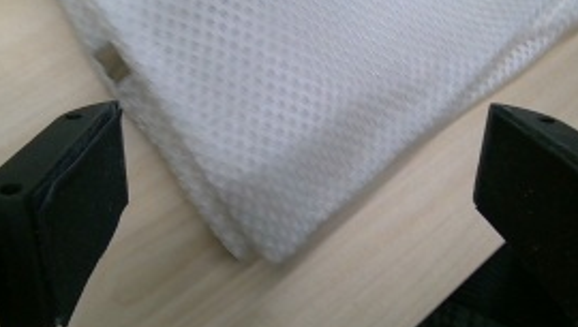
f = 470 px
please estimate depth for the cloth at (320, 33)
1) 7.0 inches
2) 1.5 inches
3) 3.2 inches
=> 1
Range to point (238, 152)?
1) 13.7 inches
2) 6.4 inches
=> 2
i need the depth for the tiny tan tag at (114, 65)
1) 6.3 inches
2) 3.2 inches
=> 1
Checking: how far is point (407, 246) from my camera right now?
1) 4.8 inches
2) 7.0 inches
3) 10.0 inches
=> 2
